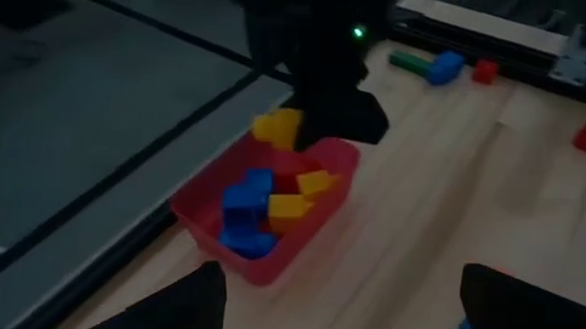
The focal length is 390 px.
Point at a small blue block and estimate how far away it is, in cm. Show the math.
Location: (447, 67)
Edge pixels: (437, 84), (455, 52)
Span in the image = √((455 − 437)² + (84 − 52)²) = 37 px
Real span ≈ 6.1 cm
Distance = focal length × real span / span in the image = 390 × 6.1 / 37 = 64.3 cm
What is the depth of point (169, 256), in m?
0.436
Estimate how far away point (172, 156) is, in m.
1.793
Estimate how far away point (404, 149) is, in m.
0.535
